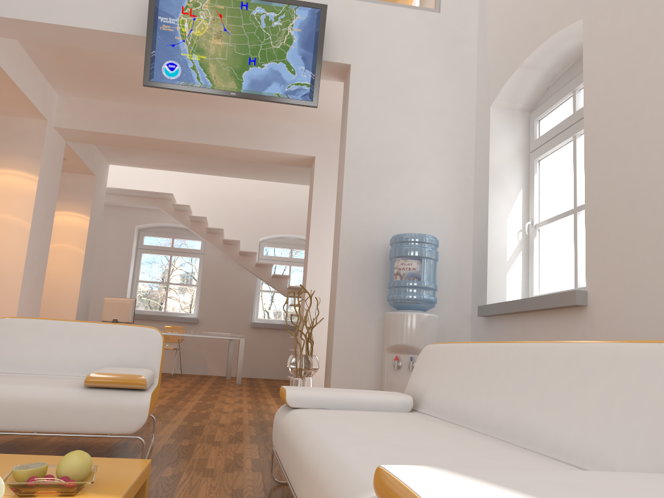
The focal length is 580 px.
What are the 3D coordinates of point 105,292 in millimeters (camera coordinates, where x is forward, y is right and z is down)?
(10397, -4098, 780)

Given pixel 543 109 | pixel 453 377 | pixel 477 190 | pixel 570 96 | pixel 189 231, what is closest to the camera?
pixel 453 377

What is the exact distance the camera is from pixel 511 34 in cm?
439

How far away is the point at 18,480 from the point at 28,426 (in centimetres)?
95

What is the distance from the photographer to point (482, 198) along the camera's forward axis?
4665 mm

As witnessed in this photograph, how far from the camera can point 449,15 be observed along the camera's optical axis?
201 inches

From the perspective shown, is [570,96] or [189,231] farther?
[189,231]

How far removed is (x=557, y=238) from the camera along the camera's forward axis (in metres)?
4.58

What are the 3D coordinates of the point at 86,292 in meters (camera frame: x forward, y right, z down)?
(8.90, -3.80, 0.68)

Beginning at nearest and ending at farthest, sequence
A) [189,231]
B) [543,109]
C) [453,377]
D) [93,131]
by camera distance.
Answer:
1. [453,377]
2. [543,109]
3. [93,131]
4. [189,231]

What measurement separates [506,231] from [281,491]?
9.50 ft

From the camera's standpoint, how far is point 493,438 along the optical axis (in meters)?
1.68

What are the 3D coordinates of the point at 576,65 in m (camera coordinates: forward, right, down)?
(4.08, 1.73, -1.31)

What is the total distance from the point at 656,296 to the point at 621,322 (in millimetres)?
270

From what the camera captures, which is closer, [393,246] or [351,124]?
[393,246]

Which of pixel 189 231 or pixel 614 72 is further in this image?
pixel 189 231

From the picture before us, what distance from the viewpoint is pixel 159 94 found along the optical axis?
264 inches

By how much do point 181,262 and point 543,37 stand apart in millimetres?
10219

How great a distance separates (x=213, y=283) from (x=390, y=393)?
28.4 feet

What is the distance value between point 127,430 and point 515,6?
3957 mm

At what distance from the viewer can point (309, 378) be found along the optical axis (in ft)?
15.3

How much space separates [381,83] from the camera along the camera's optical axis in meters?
4.90

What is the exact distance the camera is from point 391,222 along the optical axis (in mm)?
4712
